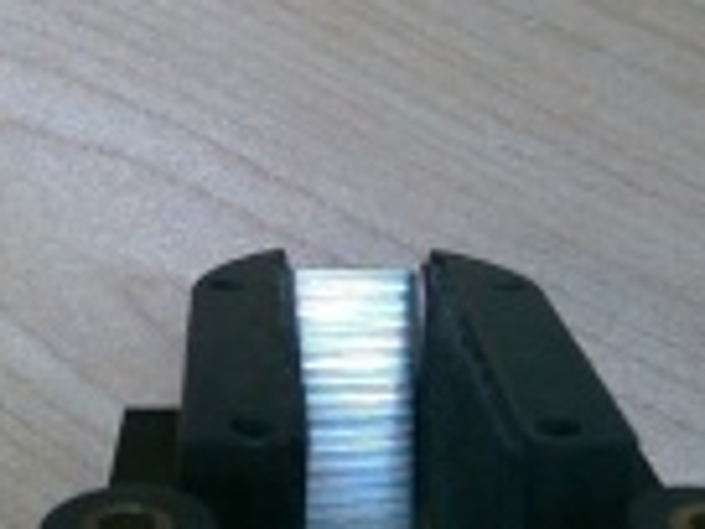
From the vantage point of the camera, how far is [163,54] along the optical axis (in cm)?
12.6

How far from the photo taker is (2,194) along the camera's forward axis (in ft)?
0.400

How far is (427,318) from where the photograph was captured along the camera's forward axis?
0.096 m

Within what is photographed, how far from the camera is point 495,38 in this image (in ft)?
0.413

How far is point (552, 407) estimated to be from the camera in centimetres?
7.7

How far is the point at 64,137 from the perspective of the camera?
123mm

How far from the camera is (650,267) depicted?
0.390ft

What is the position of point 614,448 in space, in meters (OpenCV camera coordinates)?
(0.017, 0.012, 0.073)

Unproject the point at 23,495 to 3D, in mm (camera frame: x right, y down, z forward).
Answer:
(-34, 24, 113)

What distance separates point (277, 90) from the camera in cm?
12.5

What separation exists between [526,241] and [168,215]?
0.038 meters

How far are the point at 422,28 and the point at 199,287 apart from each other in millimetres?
49

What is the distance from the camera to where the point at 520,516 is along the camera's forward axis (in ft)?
0.243

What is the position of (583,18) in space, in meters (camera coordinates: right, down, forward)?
(0.025, -0.027, 0.126)
